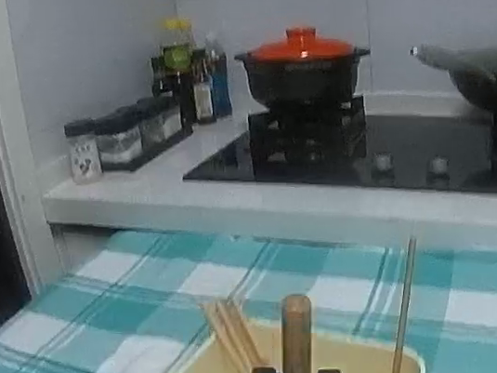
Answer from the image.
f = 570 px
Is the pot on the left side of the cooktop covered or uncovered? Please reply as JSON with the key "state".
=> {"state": "covered"}
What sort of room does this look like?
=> It looks like a kitchen, with a cooktop set into a white counter.
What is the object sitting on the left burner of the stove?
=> A black pot with an orange-red lid
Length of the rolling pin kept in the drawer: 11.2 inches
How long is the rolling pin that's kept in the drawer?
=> The rolling pin is 11.2 inches long.
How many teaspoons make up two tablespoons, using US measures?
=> Two US tablespoons equal six teaspoons.
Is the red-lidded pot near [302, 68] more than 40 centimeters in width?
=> No
